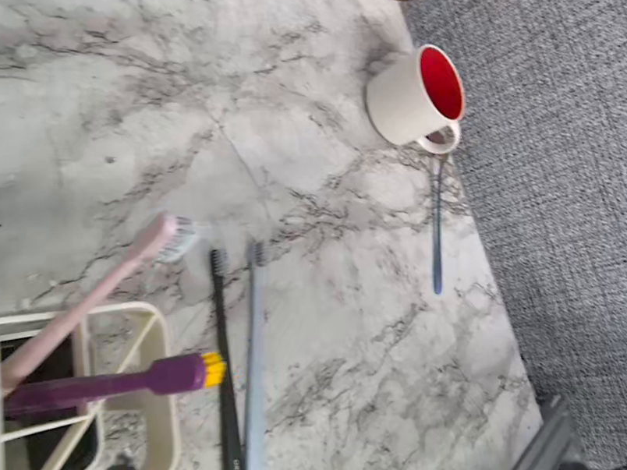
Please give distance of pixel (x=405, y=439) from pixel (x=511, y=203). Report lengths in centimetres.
35.9
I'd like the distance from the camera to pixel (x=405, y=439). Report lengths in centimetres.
51.0
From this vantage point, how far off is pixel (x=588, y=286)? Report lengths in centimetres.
67.9
